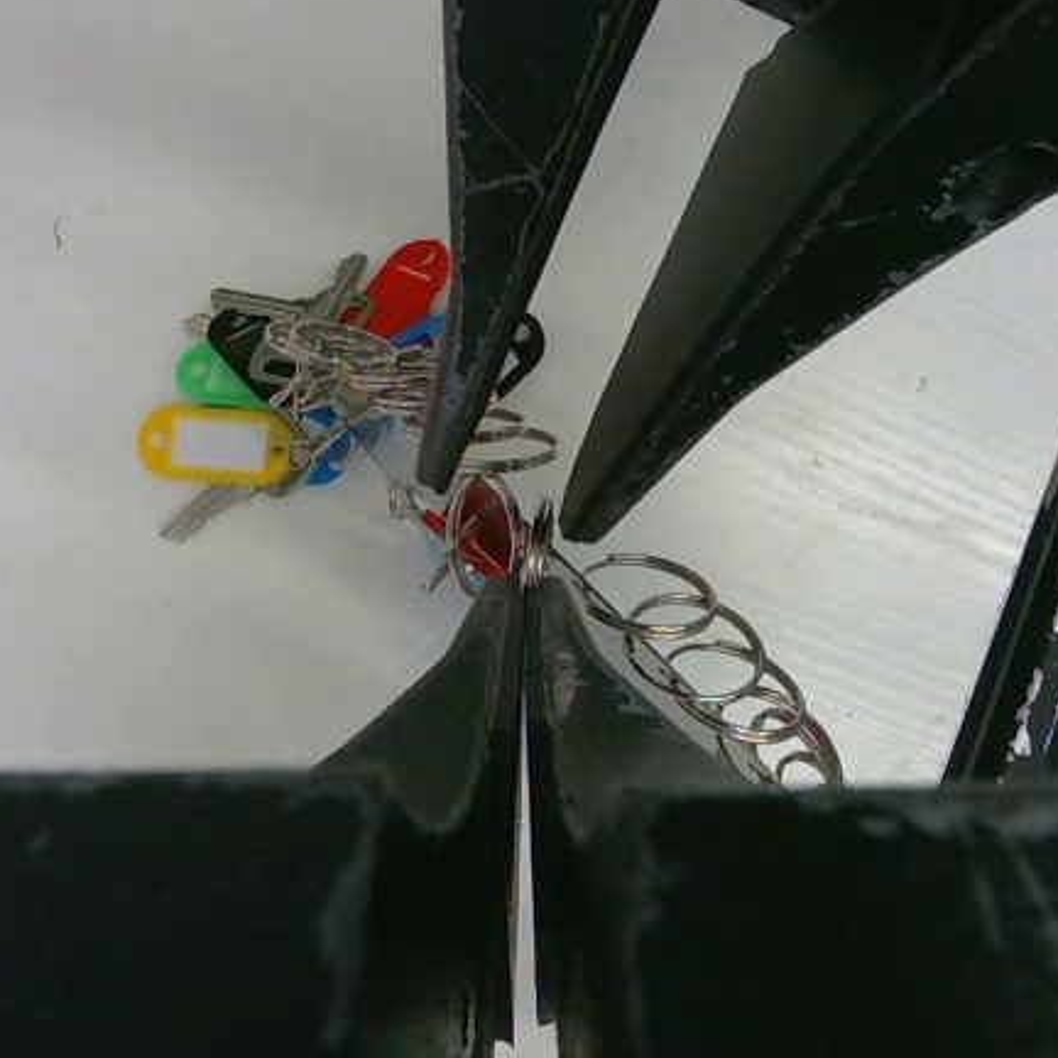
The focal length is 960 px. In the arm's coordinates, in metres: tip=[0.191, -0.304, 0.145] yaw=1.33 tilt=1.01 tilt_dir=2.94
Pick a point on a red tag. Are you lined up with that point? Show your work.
Red tag: pixel (417, 268)
Going straight down, the gripper lands at: (553, 594)
Gap right in the picture ≈ -0.039 m
Gap up in the picture ≈ 0.095 m
Picture right, in the arm's axes = (cos(yaw), sin(yaw)) = (cos(1.33), sin(1.33)) = (0.238, 0.971)
Picture up, in the arm's axes = (-sin(yaw), cos(yaw)) = (-0.971, 0.238)
Move = gap right × picture right + gap up × picture up = -0.039 × (0.238, 0.971) + 0.095 × (-0.971, 0.238) = (-0.102, -0.015) m
New position = tip + move = (0.191, -0.304) + (-0.102, -0.015) = (0.089, -0.319) m
Distance to move = √((-0.102)² + (-0.015)²) = 0.103 m
Lined up (within 0.02 m)? 0.103 ≥ 0.02, so no
